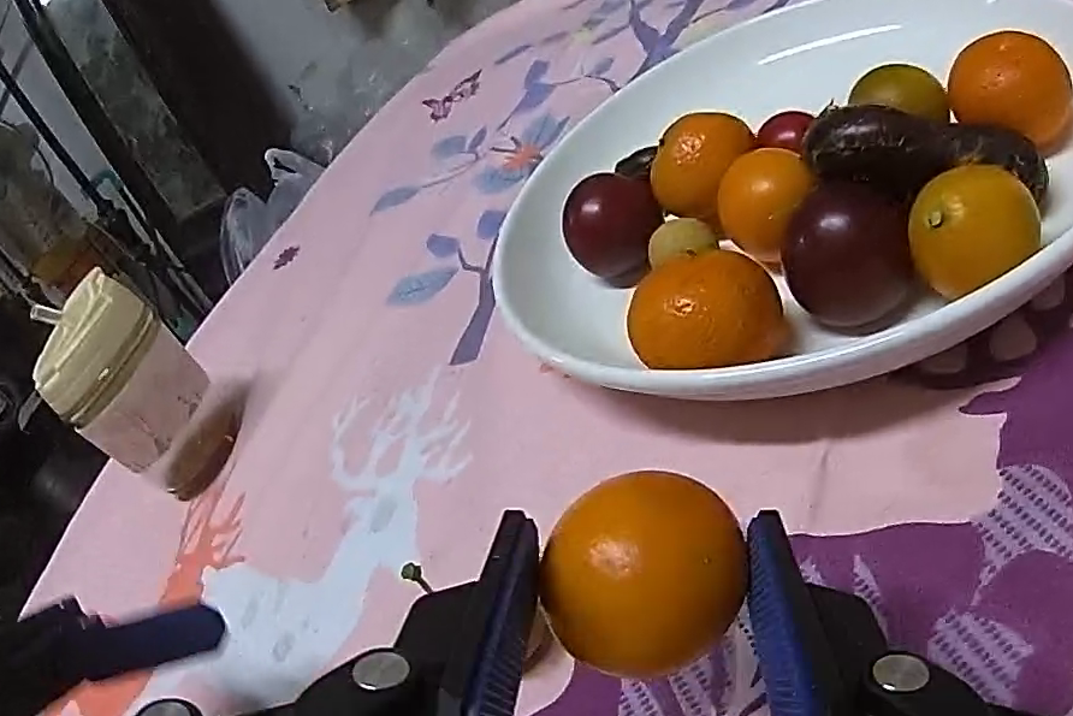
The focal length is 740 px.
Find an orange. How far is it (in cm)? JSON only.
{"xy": [641, 577], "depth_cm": 10.9}
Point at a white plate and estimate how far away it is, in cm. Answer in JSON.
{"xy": [802, 55], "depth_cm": 33.7}
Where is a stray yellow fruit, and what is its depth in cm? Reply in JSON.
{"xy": [976, 218], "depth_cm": 16.7}
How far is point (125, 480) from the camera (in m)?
0.412
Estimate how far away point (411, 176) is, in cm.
50.6
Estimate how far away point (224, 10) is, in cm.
138.4
